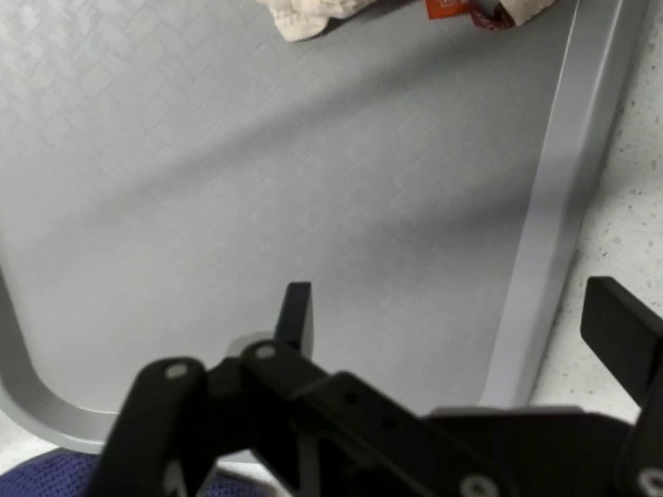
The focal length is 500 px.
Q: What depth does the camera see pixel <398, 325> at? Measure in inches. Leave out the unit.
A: 10.8
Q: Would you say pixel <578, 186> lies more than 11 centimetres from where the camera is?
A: Yep
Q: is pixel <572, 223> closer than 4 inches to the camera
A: Nope
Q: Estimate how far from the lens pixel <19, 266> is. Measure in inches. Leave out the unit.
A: 10.7
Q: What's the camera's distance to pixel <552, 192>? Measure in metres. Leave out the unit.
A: 0.223
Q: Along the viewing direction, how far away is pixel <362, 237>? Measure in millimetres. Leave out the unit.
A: 249
